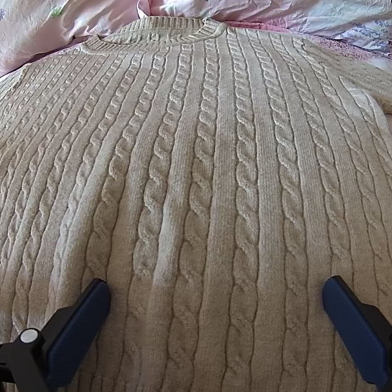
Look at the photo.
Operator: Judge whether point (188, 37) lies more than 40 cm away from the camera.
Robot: no
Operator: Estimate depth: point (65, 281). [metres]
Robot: 0.109
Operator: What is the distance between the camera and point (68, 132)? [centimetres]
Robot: 18.7
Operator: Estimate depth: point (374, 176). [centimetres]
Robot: 13.9
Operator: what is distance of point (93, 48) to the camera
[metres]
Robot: 0.315
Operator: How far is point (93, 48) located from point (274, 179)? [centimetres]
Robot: 34.0
